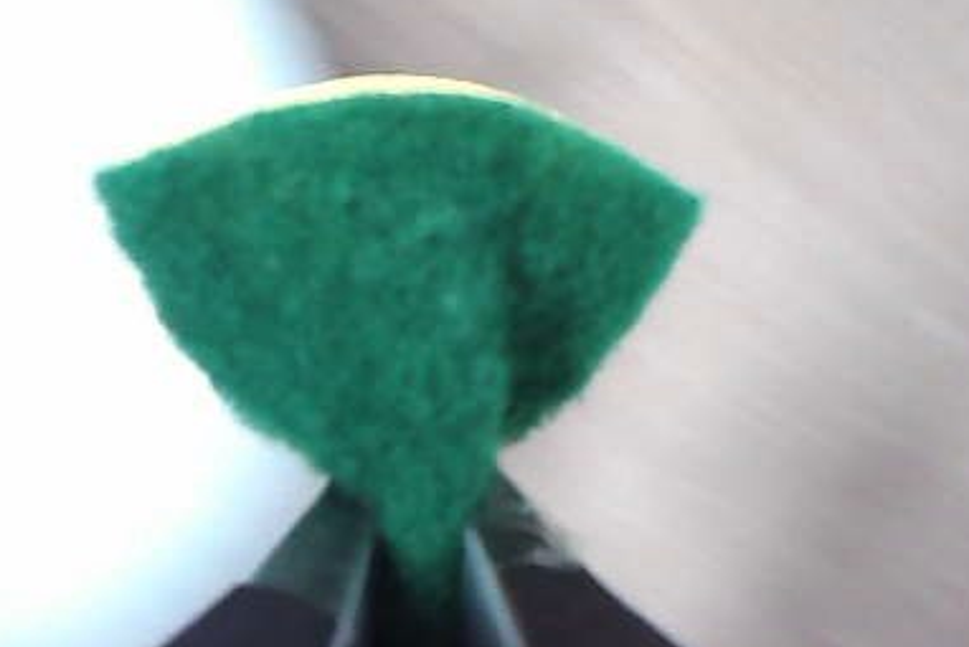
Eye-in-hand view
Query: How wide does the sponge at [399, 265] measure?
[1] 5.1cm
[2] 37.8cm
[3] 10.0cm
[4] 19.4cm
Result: [1]
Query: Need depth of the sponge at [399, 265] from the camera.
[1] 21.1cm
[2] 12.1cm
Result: [2]
